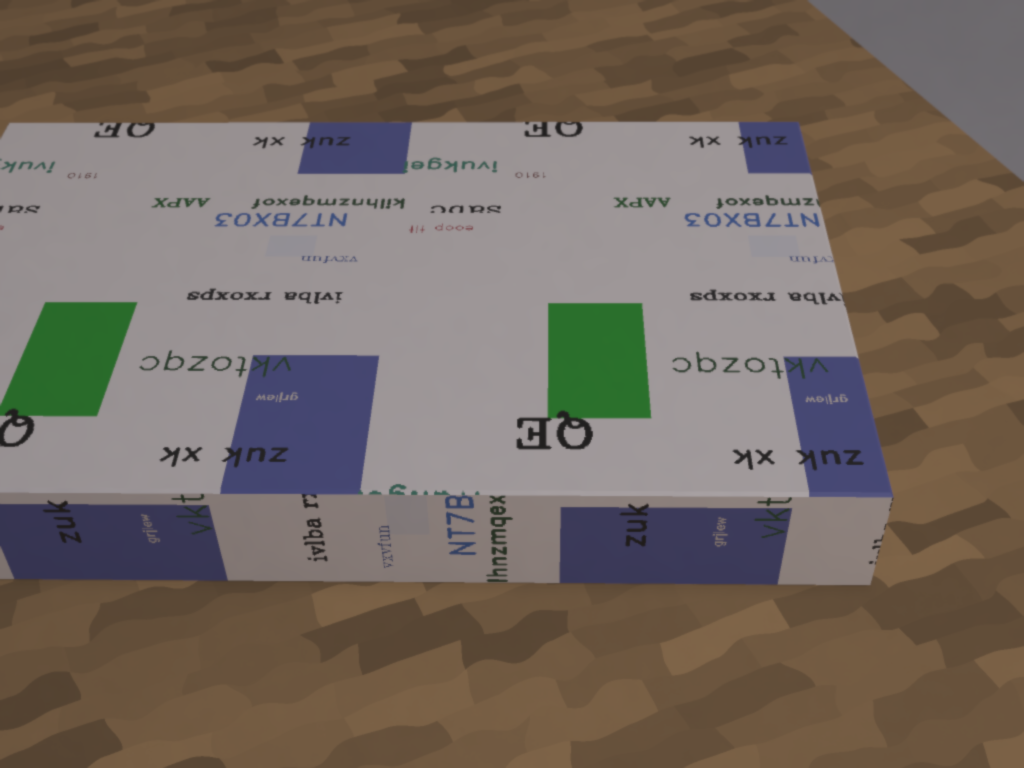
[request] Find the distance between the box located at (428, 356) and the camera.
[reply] 33.6 cm
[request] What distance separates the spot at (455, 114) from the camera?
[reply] 48.1 cm
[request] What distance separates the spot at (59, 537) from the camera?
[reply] 31.5 cm
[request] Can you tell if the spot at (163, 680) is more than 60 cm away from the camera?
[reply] no
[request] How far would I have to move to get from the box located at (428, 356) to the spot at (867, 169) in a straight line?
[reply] 19.4 cm
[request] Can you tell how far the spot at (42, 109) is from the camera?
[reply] 48.8 cm
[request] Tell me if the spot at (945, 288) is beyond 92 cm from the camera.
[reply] no
